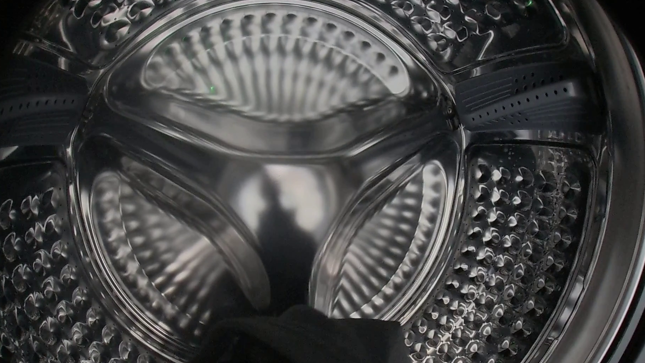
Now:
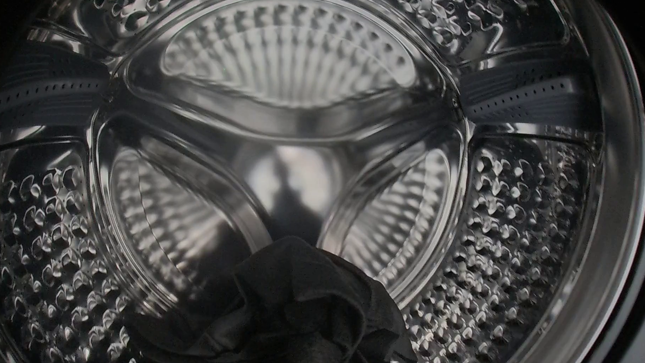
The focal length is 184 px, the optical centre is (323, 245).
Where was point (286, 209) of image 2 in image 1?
[277, 231]
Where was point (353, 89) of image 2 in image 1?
[344, 100]
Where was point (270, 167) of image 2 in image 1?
[258, 186]
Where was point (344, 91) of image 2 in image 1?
[335, 103]
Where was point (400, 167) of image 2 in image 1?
[398, 181]
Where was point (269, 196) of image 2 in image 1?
[258, 218]
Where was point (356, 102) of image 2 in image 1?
[349, 114]
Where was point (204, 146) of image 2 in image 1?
[188, 165]
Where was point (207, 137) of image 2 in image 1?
[191, 156]
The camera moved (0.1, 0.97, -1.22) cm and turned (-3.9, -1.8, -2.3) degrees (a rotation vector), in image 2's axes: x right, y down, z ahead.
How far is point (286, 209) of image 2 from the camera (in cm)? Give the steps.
Match in image 1: (277, 231)
Lens distortion: small
Corrected for the turn = (277, 231) rotated by (3.9, 1.8, 2.3) degrees = (284, 217)
Parallax in y = 217 − 209 = 8 px, too small to triangulate
Estimated depth ≈ 17.2 cm
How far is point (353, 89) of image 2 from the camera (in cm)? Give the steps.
Match in image 1: (344, 100)
Lens distortion: too large to triangulate
Estimated depth ≈ 15.2 cm
